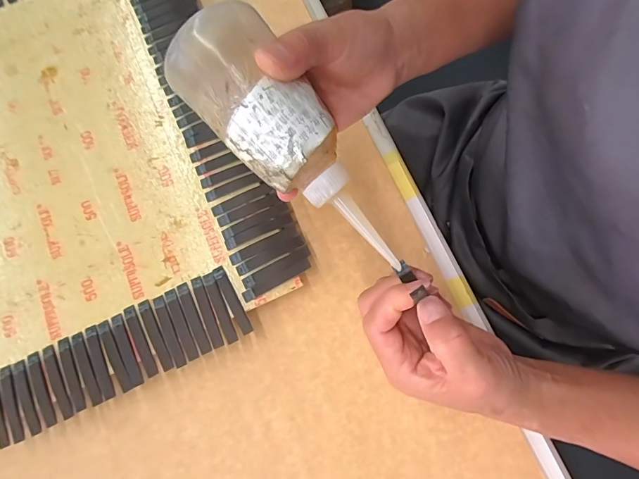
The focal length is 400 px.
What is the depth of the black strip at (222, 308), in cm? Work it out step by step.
Opposite edges: (206, 274), (234, 342)
Physical span ≈ 5.9 cm
Apparent span = √((234 − 206)² + (342 − 274)²) = 74 px
Distance = focal length × physical span ÷ apparent span = 400 × 5.9 ÷ 74 = 31.9 cm
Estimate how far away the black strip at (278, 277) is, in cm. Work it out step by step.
Opposite edges: (243, 298), (309, 261)
Physical span ≈ 6.1 cm
Apparent span = √((309 − 243)² + (298 − 261)²) = 76 px
Distance = focal length × physical span ÷ apparent span = 400 × 6.1 ÷ 76 = 32.1 cm
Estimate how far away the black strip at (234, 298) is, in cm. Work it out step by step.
Opposite edges: (216, 268), (249, 333)
Physical span ≈ 5.9 cm
Apparent span = √((249 − 216)² + (333 − 268)²) = 73 px
Distance = focal length × physical span ÷ apparent span = 400 × 5.9 ÷ 73 = 32.3 cm
